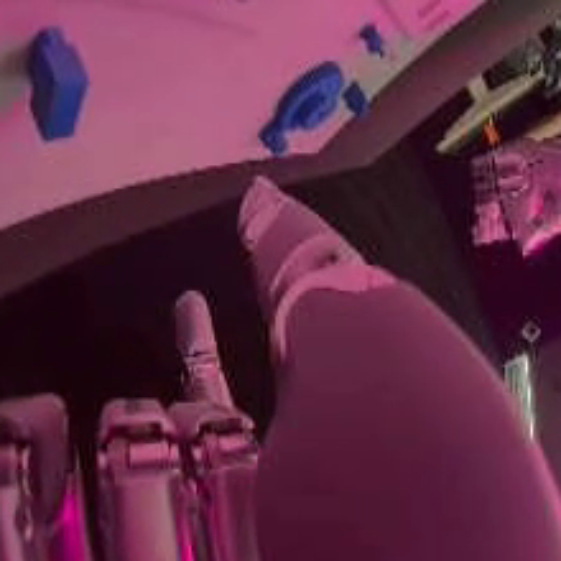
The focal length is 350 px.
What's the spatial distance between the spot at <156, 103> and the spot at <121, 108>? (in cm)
2.2 centimeters
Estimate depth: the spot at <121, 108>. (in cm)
15.3 centimeters
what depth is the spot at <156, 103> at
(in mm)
171 millimeters
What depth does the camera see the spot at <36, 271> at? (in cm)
21.2 centimeters
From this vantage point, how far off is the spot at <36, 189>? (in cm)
15.1 centimeters
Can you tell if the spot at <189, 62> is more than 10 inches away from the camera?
no
